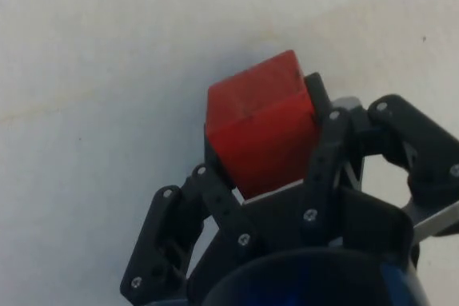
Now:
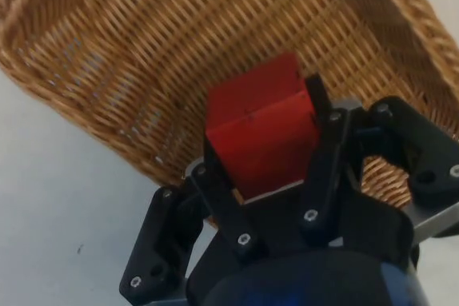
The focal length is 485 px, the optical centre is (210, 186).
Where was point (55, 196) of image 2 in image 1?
out of view
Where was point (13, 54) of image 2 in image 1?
out of view
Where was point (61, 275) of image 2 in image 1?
out of view
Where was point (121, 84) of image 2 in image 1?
out of view
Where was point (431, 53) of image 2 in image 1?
out of view
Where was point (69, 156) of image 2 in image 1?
out of view
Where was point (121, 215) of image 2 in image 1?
out of view
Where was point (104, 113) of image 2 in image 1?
out of view
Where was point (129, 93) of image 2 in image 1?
out of view
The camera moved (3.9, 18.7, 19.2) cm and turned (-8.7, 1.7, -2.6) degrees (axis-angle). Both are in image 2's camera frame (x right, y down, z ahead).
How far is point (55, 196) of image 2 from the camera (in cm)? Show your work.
In image 1: out of view, so can't triangulate
Estimated depth ≈ 41.9 cm
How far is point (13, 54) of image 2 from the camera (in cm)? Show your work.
In image 1: out of view, so can't triangulate
Estimated depth ≈ 26.3 cm
